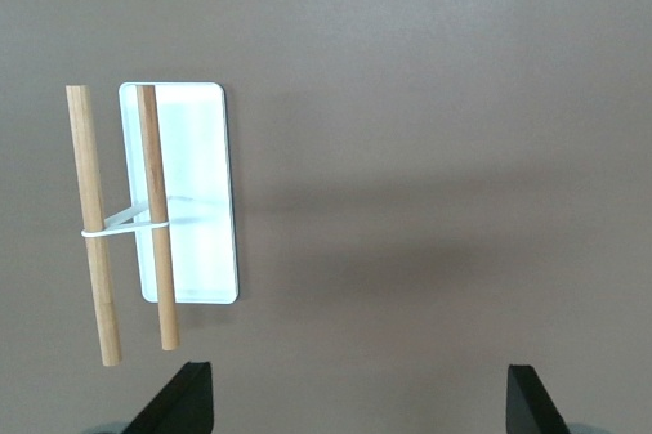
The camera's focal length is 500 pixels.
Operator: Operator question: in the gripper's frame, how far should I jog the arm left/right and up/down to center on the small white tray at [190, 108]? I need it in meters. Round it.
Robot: Left 0.20 meters, then up 0.11 meters.
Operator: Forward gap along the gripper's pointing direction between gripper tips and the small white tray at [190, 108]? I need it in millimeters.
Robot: Roughly 354 millimeters.
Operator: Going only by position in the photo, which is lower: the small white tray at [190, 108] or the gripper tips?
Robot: The gripper tips.
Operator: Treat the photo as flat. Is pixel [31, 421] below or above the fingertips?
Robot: Below.
